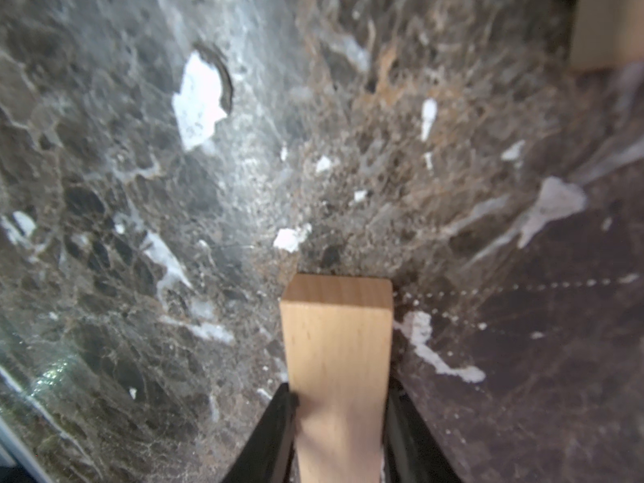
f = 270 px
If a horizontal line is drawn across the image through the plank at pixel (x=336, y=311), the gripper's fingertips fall below it.
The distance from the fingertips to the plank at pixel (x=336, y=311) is 0.041 metres.
